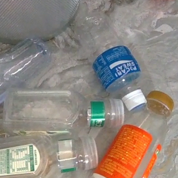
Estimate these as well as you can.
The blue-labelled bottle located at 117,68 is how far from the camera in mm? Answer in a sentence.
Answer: Relative to the camera, the blue-labelled bottle located at 117,68 sits at a depth of 346 mm.
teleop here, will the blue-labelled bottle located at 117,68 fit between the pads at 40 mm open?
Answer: no
